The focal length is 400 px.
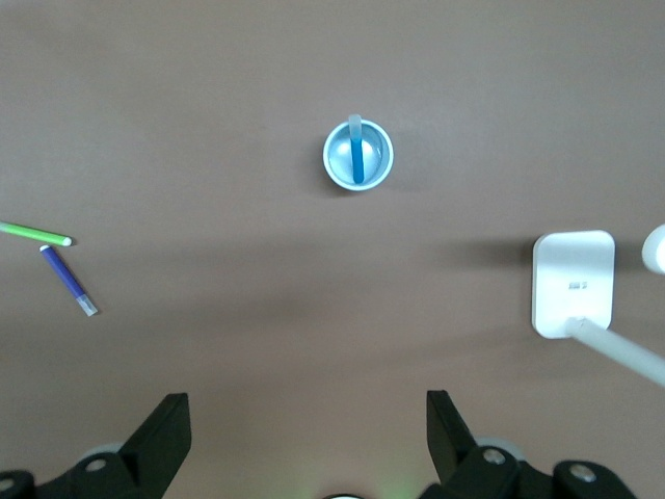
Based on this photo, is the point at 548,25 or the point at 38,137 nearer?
the point at 548,25

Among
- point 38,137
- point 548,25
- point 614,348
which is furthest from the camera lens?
point 38,137

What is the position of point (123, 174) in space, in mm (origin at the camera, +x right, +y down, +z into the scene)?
(-331, -120, 625)

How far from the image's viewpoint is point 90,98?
607 mm

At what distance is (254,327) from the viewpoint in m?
0.662

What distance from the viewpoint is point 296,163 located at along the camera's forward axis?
24.27 inches

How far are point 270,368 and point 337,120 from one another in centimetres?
41.5

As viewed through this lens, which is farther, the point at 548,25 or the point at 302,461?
the point at 302,461

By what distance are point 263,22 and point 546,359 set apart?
2.260 ft

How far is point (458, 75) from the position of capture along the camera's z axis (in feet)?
1.933

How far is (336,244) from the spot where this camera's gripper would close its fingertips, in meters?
0.477

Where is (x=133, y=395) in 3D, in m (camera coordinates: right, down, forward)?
(-0.347, 0.249, 0.688)

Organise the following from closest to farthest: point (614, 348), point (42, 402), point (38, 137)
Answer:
point (614, 348) < point (38, 137) < point (42, 402)

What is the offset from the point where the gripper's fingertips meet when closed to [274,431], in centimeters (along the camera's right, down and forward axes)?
(-9.3, 25.3, 53.0)

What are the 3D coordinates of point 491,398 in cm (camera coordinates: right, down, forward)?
(26.5, 24.9, 67.4)

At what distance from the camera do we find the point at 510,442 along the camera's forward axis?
0.687 meters

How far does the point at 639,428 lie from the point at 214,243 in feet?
2.546

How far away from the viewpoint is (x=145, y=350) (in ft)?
2.209

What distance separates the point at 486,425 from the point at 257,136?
0.609 meters

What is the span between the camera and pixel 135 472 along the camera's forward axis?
11.1 centimetres

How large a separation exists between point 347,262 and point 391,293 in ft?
0.285

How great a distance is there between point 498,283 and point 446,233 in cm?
11.8

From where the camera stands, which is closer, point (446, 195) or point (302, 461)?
point (446, 195)

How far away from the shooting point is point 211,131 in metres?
0.611

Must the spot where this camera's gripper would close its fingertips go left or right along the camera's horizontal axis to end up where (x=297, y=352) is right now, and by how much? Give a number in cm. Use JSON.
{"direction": "left", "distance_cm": 5.1}

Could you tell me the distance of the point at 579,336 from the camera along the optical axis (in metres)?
0.592

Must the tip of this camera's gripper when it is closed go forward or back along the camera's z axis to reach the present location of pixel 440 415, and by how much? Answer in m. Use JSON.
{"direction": "back", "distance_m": 0.036}
